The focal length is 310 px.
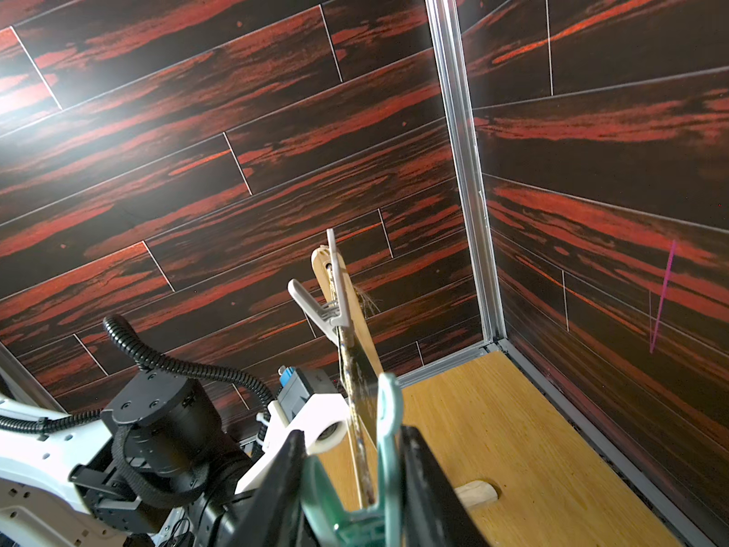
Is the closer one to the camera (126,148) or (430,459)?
(430,459)

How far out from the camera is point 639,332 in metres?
0.387

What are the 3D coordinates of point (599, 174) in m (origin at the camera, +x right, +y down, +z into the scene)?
(0.262, -0.104, 0.360)

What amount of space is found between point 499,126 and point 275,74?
39.3cm

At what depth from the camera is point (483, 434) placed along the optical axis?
589mm

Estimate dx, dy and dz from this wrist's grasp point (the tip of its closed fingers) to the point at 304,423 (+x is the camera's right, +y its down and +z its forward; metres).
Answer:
(-0.035, 0.044, 0.109)

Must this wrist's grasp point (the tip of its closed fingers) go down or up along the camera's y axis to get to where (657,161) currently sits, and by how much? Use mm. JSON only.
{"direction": "up", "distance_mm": 146}

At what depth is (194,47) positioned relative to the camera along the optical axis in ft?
1.617

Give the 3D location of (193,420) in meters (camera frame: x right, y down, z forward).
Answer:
(-0.131, 0.104, 0.227)

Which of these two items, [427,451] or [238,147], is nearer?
[427,451]

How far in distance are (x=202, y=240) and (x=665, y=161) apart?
0.681 m

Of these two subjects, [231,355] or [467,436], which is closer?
[467,436]

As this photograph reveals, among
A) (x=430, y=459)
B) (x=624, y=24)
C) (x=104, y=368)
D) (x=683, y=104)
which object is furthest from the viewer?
(x=104, y=368)

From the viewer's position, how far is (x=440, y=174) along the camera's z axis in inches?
25.77

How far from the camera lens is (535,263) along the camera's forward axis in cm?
55.1

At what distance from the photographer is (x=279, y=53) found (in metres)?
0.520

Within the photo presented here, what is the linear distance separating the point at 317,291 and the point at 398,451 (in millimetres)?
630

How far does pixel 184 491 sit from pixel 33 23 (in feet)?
2.224

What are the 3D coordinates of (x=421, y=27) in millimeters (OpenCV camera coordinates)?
(99, -411, 550)

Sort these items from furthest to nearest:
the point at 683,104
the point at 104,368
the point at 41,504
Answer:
1. the point at 104,368
2. the point at 41,504
3. the point at 683,104

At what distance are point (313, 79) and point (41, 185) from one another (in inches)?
20.66

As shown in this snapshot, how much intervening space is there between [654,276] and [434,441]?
43.2 centimetres

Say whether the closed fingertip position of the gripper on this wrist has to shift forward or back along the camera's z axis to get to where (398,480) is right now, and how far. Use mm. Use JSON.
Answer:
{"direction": "back", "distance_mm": 23}

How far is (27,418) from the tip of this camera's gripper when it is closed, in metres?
0.370

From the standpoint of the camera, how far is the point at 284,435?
0.682ft

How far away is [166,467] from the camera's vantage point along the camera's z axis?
0.217 meters

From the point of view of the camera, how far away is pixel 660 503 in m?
0.444
